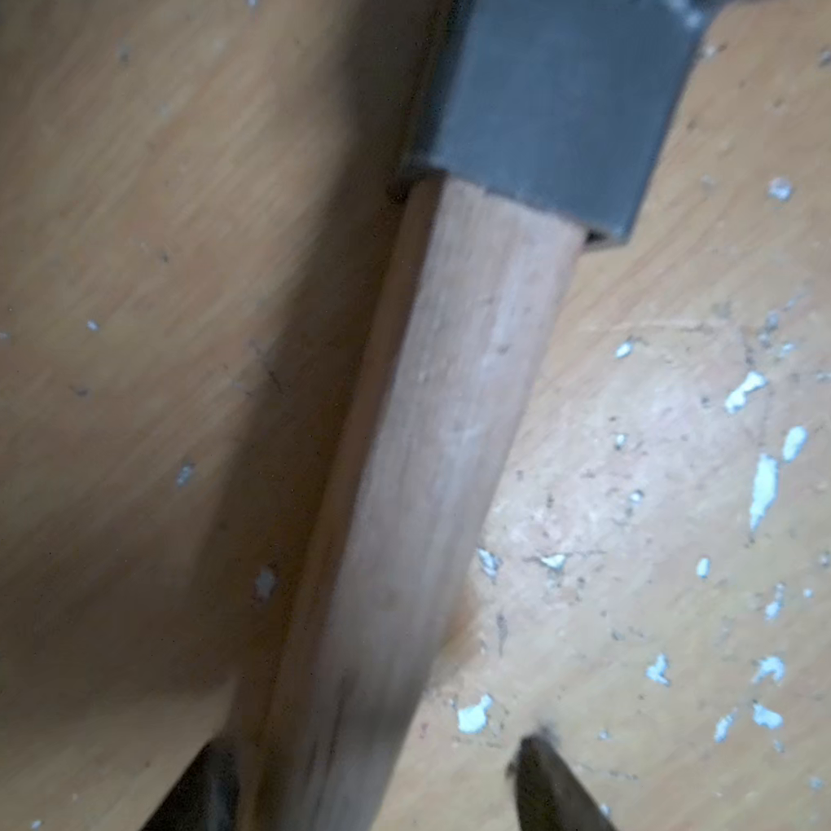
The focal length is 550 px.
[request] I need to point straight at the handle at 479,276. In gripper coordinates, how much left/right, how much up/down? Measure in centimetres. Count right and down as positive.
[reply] [1.6, -7.5]
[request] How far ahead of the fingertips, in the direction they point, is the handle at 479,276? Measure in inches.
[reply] 0.5
